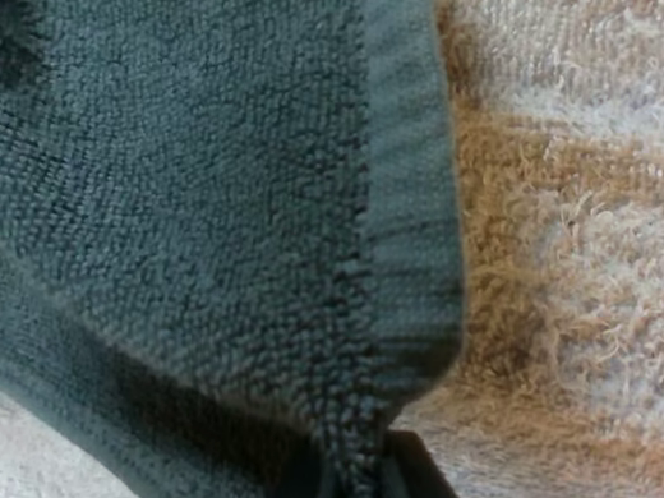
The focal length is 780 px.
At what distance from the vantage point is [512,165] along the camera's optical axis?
193 millimetres

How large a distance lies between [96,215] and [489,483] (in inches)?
4.57

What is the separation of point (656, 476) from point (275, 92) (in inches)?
5.11

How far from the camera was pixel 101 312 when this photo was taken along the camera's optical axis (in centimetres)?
15.4

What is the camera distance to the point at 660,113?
0.187m

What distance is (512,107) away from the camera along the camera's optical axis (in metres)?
0.191

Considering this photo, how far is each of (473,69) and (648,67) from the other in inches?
1.59

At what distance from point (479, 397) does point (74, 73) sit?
12.3cm

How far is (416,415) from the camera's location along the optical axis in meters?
0.200

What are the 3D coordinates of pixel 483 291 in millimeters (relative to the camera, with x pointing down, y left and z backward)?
(11, -38, -195)

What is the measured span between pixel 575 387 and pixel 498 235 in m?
0.042

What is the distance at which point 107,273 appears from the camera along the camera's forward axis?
0.156 metres

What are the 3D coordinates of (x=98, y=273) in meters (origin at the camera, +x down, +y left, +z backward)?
(0.005, 0.047, -0.156)

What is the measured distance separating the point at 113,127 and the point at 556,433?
128 millimetres

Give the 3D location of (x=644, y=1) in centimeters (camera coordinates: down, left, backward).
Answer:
(-5.8, -7.3, -18.4)

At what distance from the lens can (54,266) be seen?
0.158m

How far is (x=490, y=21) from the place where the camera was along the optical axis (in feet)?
0.623

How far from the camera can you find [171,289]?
0.498ft
